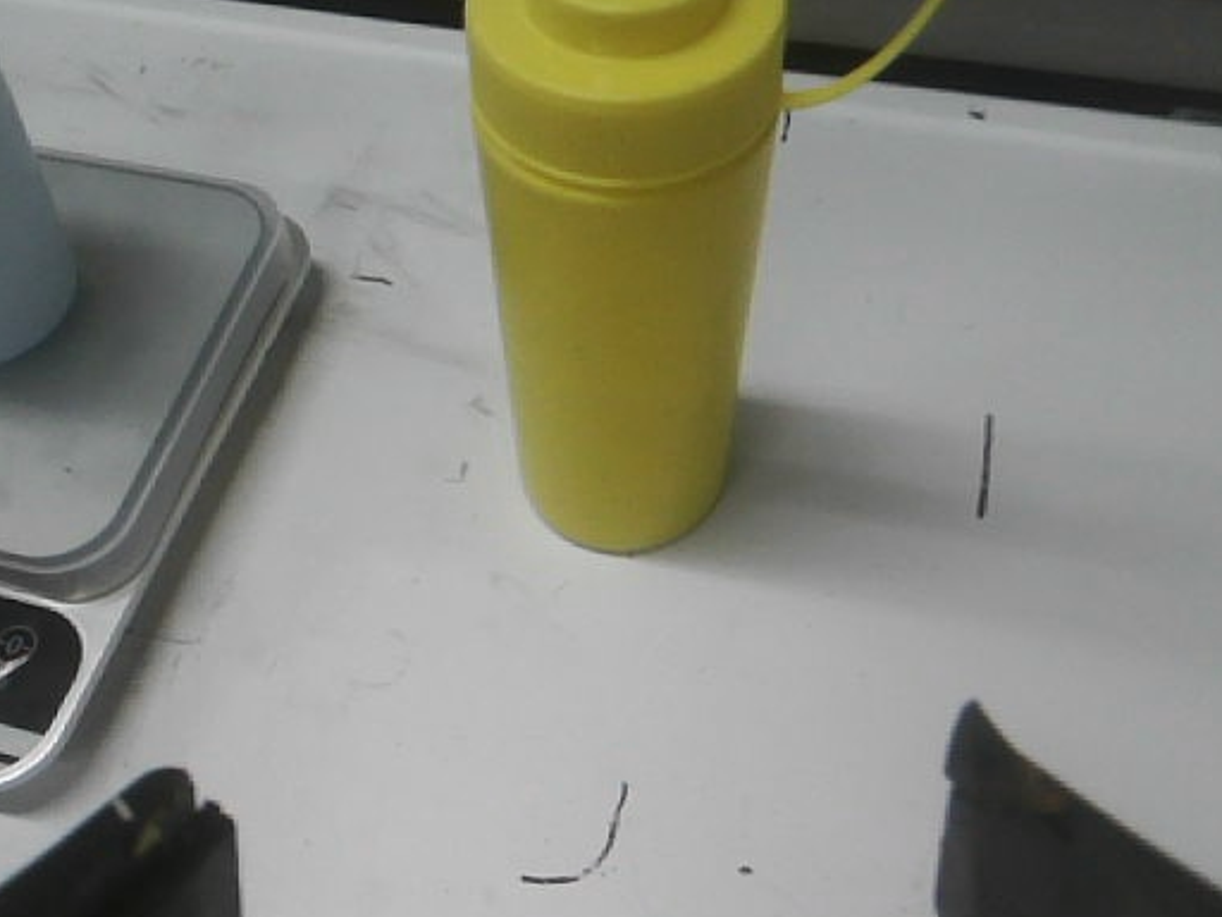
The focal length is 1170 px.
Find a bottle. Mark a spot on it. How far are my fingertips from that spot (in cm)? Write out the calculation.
Where the fingertips would meet: pixel (586, 846), depth ≈ 11.7 cm
Bottle: pixel (624, 91), depth ≈ 20.7 cm
Forward = object depth − fingertip depth = 20.7 − 11.7 = 9.0 cm
Right of the fingertips ≈ 0.9 cm
Down from the fingertips ≈ -10.8 cm
Distance = √(forward² + right² + down²) = √(9.0² + 0.9² + (-10.8)²) = 14.1 cm
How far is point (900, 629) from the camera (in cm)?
32.9
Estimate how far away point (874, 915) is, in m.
0.289
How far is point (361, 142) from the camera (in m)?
0.438
